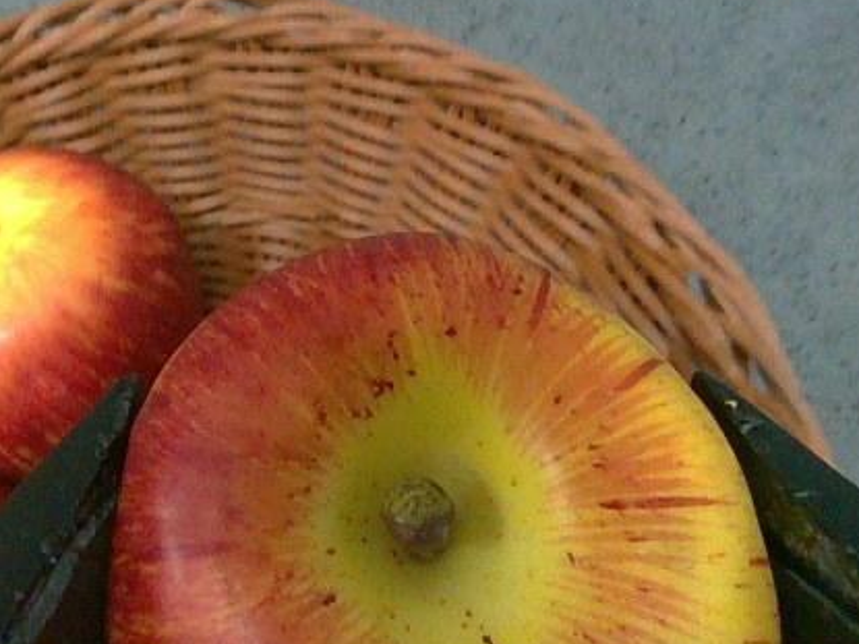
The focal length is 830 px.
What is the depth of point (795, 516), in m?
0.07
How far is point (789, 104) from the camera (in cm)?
28.3
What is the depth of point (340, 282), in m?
0.08
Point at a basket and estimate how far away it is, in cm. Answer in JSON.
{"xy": [297, 123], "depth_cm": 21.2}
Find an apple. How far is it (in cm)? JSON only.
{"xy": [421, 475], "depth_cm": 7.6}
